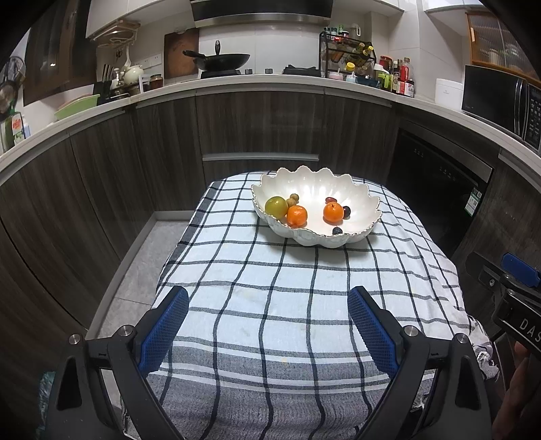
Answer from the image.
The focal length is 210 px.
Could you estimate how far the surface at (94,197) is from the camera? 63.3 cm
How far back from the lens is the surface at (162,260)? 98.9 cm
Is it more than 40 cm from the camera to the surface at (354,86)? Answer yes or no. yes
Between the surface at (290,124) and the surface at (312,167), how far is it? 25.3 cm
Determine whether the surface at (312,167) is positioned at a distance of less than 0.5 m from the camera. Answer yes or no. no
